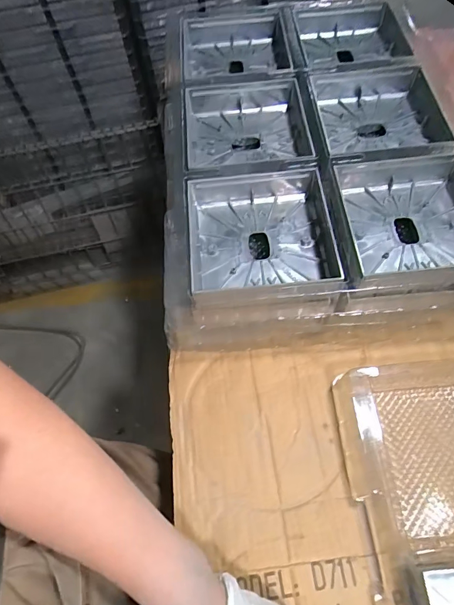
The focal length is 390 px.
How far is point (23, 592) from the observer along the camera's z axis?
267mm

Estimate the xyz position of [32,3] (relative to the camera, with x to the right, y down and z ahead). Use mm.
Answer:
(-412, -634, 847)

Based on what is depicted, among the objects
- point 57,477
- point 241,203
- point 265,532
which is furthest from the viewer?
point 241,203

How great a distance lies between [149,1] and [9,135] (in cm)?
50.2

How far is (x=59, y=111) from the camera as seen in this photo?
3.476 ft

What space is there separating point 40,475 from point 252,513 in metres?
0.197

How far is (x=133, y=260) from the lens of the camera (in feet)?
4.243

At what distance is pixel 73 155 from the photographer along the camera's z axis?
1113 millimetres

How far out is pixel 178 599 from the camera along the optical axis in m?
0.245

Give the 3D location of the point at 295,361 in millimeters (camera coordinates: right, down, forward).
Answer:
(75, 65, 425)

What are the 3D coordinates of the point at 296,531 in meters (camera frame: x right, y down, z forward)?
(0.063, 0.206, 0.345)

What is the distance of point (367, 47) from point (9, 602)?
762 millimetres

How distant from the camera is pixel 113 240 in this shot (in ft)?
3.831

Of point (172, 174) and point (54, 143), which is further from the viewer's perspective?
point (54, 143)

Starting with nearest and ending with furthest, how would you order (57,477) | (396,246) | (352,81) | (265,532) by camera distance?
(57,477) → (265,532) → (396,246) → (352,81)

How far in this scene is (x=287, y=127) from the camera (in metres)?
0.490

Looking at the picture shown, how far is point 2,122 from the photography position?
3.403ft

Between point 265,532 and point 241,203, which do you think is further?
point 241,203

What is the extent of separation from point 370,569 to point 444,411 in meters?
0.166

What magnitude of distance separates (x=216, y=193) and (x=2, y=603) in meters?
0.384

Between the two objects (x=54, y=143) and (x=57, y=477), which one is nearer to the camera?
(x=57, y=477)

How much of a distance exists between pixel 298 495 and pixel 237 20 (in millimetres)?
667

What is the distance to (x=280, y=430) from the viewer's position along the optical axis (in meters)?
0.385
